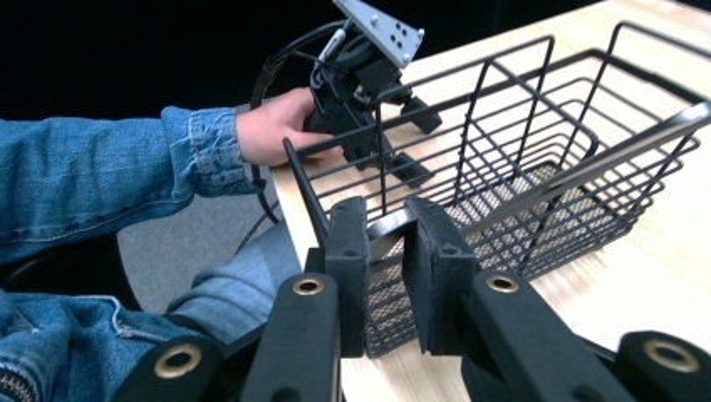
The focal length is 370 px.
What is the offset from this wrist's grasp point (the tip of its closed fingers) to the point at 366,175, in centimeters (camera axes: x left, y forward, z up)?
(-0.2, 23.9, 3.1)

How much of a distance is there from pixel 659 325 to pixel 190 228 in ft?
3.929

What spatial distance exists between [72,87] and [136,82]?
0.605 ft

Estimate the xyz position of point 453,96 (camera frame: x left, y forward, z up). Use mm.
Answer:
(-114, 422, 121)

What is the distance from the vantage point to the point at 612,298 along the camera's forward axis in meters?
0.246

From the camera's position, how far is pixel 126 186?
323 millimetres

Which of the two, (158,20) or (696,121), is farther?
(158,20)

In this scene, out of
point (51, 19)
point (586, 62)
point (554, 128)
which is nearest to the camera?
point (554, 128)

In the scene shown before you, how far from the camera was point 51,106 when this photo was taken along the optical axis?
1175 millimetres

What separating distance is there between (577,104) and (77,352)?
466 millimetres

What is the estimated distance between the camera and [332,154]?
0.372 m

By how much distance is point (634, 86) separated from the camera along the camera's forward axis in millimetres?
390

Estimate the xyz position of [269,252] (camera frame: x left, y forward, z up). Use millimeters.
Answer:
(93, 395, -56)

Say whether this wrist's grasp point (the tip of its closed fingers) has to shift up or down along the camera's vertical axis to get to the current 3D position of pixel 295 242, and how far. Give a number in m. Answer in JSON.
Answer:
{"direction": "down", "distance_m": 0.029}

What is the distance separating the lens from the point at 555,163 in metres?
0.321

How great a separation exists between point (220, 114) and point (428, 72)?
0.263 m

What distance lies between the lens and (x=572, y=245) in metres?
0.246

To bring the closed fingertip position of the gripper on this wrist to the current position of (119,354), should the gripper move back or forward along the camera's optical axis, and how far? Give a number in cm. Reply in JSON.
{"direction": "forward", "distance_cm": 8.3}

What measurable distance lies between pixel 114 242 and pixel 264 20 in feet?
3.325

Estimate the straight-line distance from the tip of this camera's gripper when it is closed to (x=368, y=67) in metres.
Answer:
0.199

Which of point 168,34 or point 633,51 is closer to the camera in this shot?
point 633,51

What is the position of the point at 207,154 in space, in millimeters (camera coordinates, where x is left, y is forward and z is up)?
(134, 329, 41)

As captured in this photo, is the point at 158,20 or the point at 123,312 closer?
the point at 123,312

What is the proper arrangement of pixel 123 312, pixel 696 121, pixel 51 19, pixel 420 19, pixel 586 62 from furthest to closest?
pixel 420 19
pixel 51 19
pixel 586 62
pixel 123 312
pixel 696 121

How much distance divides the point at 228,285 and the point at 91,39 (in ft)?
3.686

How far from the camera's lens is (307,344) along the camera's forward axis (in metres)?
0.054

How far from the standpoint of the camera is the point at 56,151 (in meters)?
0.305
